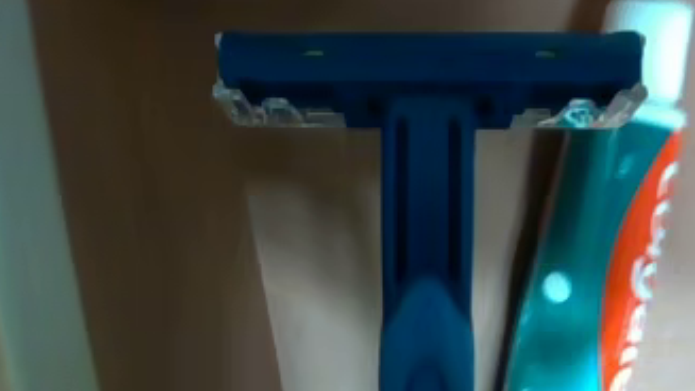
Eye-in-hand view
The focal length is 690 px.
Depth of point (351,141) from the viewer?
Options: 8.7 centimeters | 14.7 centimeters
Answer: 14.7 centimeters
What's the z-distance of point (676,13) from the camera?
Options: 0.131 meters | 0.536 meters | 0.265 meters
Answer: 0.131 meters
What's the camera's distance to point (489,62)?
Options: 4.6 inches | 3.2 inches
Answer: 3.2 inches
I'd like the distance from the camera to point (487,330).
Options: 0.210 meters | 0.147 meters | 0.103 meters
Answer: 0.147 meters
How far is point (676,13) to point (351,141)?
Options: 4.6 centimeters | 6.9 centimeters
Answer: 6.9 centimeters
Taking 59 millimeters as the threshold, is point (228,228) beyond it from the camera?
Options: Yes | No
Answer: Yes
